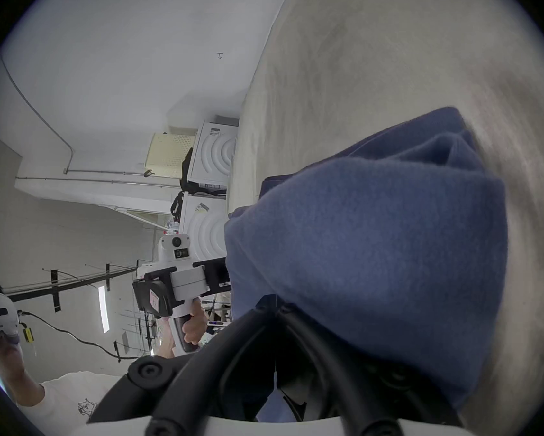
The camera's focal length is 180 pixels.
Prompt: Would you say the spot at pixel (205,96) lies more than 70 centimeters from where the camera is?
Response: yes

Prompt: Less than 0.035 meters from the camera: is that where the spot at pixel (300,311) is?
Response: no

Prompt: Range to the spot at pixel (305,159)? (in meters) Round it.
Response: approx. 0.15 meters

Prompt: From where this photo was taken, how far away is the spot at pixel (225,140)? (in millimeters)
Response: approx. 1353 millimeters

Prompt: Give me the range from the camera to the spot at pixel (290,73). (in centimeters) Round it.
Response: approx. 19 centimeters

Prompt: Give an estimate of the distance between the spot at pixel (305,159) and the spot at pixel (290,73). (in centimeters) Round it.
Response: approx. 15 centimeters

